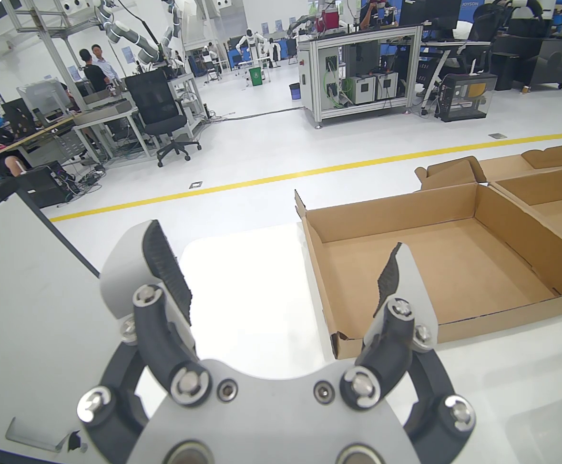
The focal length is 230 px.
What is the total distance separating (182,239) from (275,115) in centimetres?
280.3

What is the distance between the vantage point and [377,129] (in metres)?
2.646

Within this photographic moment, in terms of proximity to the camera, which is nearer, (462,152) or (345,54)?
(462,152)

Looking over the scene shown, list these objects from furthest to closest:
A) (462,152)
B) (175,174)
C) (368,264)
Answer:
(175,174) → (462,152) → (368,264)

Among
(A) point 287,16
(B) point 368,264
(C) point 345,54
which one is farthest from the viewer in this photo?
(A) point 287,16

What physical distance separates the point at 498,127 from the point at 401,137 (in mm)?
1045

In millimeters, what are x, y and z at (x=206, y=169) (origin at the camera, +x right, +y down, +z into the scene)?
(-856, -715, 2579)

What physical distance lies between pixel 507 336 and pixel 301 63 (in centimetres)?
352.5

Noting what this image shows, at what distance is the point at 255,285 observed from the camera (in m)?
0.386

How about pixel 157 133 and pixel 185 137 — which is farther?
pixel 185 137

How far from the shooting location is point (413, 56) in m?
2.568

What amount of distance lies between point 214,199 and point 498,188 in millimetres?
1975

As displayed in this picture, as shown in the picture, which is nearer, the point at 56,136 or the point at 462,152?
the point at 462,152

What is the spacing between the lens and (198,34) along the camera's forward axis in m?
5.388

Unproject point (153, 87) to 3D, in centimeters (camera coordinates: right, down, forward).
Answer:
(-158.1, -178.9, 269.1)

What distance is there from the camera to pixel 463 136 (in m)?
2.255

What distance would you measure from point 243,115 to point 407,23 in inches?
102.17

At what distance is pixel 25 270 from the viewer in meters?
0.348

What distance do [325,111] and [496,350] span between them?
10.480 ft

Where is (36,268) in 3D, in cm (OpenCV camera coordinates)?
(-44.3, 6.7, 37.5)

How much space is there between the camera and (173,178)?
2.575m

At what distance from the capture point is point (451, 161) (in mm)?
470

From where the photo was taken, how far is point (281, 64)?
6.100m
